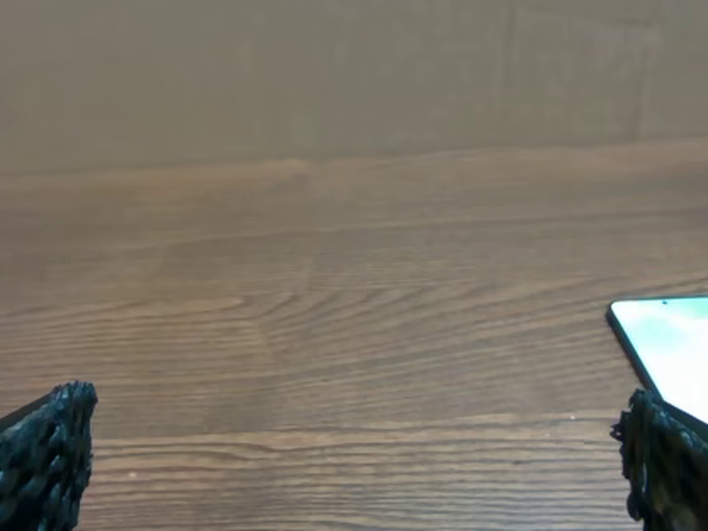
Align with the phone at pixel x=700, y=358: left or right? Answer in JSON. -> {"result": "right"}
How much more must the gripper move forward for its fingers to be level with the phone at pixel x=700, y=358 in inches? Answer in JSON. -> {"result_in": 7.2}
